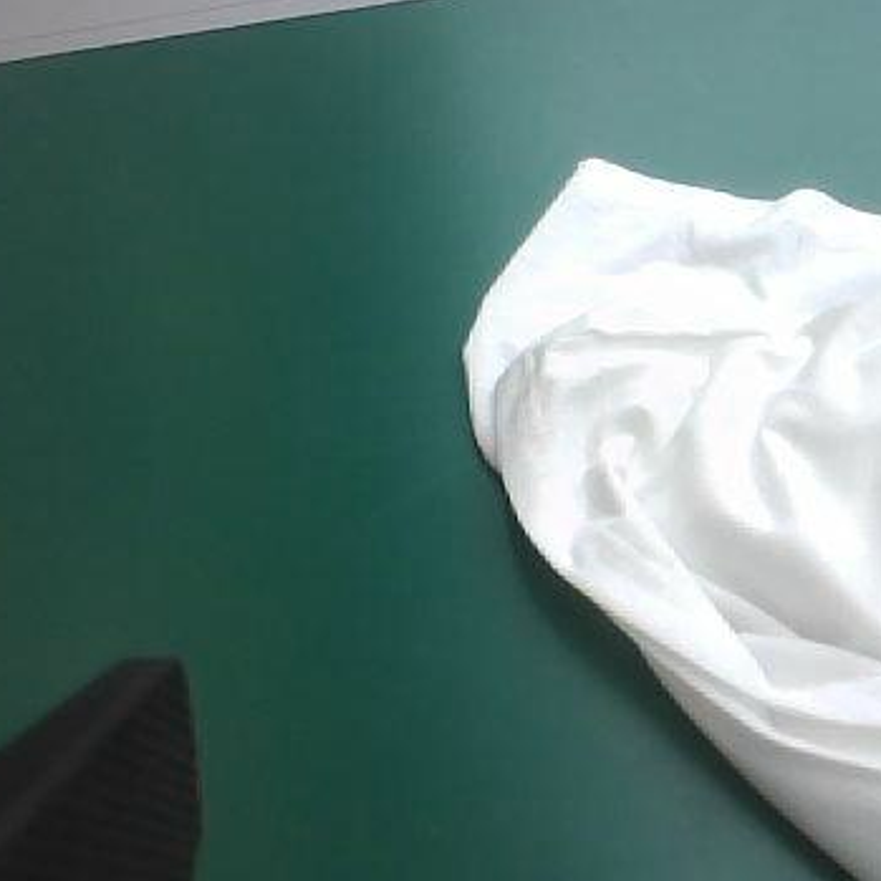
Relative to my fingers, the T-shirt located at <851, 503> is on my right.
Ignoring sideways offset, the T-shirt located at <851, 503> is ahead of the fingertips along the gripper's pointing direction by 28.6 centimetres.
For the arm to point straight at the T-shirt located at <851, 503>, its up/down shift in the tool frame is 10.7 centimetres down.
